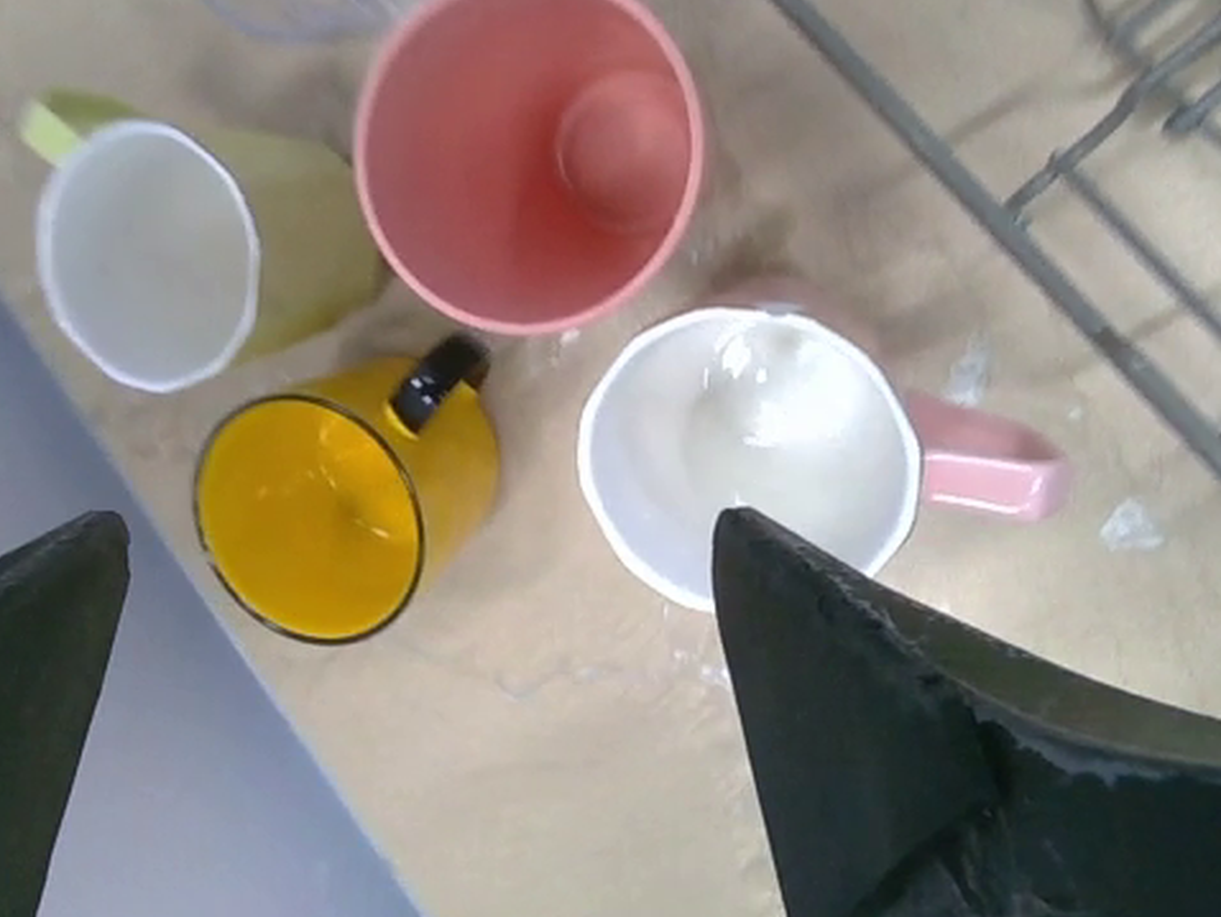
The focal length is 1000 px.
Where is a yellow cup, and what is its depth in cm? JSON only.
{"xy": [338, 491], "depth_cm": 41.9}
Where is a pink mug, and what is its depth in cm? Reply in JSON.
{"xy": [530, 116], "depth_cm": 33.4}
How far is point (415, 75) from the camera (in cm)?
25.7
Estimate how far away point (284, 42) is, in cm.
39.6
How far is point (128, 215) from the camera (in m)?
0.322
